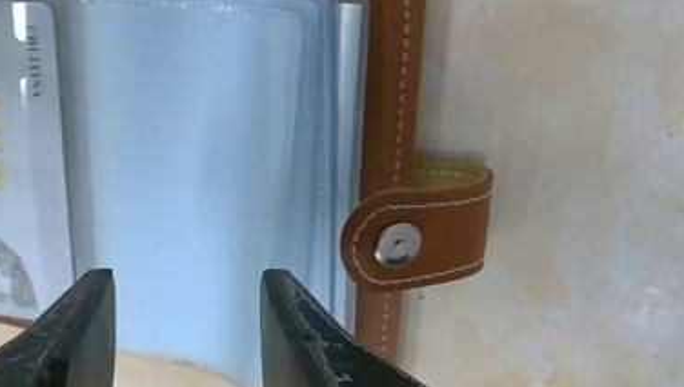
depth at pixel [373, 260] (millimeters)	162
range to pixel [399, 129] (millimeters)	173
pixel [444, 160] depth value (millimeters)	179
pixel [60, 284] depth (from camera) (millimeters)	204
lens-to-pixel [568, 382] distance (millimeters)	194
